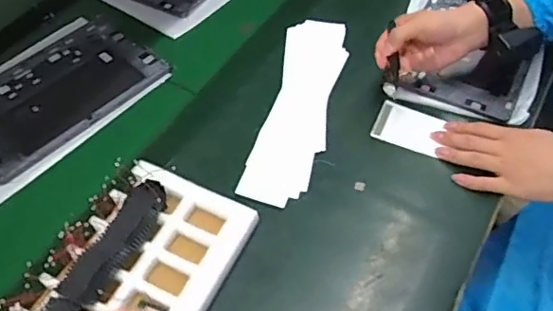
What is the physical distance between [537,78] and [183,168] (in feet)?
1.490

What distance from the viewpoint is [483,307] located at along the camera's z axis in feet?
2.307

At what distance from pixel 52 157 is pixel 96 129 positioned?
5.9 cm

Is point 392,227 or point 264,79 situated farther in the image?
point 264,79

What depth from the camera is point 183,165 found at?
0.629m

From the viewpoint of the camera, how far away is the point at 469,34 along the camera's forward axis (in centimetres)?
62.8

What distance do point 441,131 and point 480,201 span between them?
0.328 feet

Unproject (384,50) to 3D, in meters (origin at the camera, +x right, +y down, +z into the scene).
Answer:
(0.130, -0.125, 0.628)

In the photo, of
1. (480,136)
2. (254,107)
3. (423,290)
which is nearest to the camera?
(423,290)

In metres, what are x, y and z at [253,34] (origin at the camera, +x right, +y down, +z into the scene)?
(-0.032, -0.170, 0.749)

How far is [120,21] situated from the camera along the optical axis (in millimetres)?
797

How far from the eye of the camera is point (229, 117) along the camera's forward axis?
66.3 centimetres

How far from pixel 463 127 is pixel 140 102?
0.404 m

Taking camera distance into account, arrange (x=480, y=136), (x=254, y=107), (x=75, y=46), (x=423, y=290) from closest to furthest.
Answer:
(x=423, y=290) → (x=480, y=136) → (x=254, y=107) → (x=75, y=46)

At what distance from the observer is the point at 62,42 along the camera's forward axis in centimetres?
78.1

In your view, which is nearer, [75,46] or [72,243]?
[72,243]

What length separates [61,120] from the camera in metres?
0.691

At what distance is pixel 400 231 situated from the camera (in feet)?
1.839

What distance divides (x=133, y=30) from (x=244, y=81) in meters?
0.204

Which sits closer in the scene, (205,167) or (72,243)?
(72,243)

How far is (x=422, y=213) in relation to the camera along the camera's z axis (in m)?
0.575

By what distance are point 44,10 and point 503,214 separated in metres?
0.747

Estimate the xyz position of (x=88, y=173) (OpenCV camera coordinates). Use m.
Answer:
(-0.217, 0.021, 0.639)
